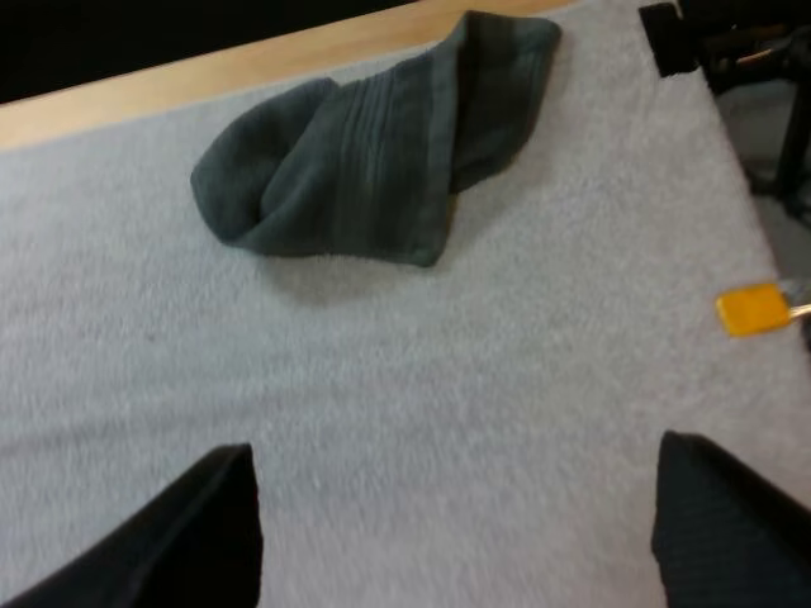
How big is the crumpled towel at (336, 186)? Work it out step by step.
Real span ≈ 24.6 cm
Opposite edges: (217, 238), (541, 99)
Span in the image = √((541 − 217)² + (238 − 99)²) = 353 px
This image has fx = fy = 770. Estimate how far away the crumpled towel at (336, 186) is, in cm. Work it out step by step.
Distance from the camera = focal length × real span / span in the image = 770 × 24.6 / 353 = 53.7 cm
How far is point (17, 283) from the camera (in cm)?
57.7
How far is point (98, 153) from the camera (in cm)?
62.6
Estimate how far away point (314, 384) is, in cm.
48.3
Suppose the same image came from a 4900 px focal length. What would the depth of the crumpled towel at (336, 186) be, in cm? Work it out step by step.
Distance from the camera = focal length × real span / span in the image = 4900 × 24.6 / 353 = 341.5 cm
